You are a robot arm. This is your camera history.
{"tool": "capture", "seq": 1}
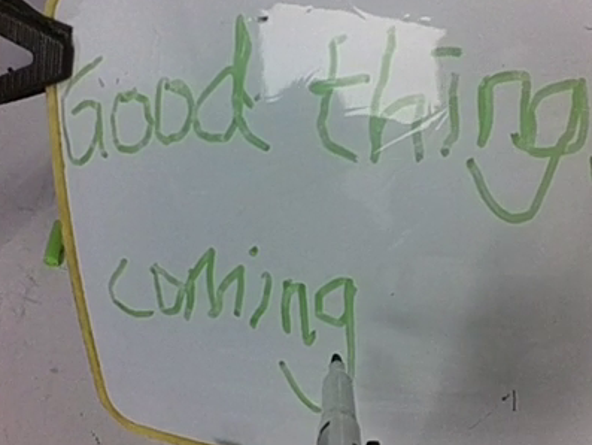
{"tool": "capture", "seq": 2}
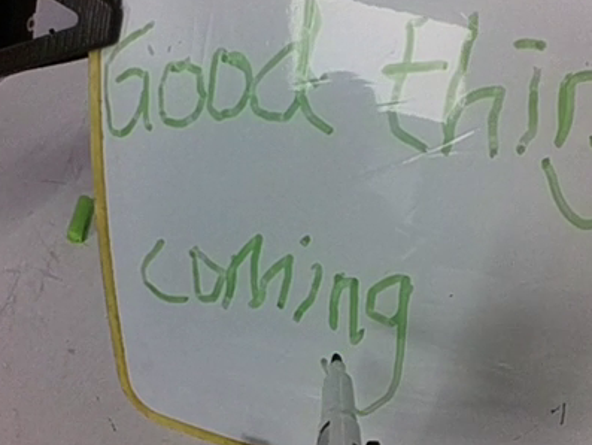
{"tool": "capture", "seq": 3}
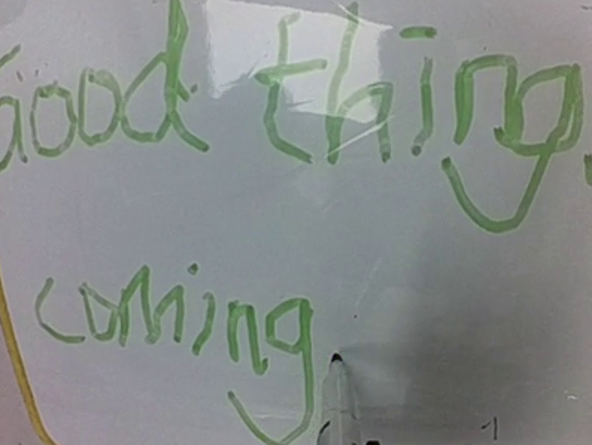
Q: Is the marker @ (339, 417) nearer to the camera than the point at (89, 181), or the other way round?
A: marker @ (339, 417)
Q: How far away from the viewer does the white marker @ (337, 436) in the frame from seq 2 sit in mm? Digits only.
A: 102
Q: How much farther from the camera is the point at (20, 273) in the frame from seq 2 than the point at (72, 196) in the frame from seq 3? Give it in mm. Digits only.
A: 182
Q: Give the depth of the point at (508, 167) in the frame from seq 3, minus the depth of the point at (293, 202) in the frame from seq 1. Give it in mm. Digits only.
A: -47
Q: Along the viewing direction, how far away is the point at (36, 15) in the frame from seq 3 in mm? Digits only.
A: 142
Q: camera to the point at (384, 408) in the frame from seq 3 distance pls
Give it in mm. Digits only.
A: 152
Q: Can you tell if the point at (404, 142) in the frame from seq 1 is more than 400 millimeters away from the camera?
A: no
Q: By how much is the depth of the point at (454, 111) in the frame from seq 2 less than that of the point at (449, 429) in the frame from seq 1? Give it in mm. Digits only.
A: 35
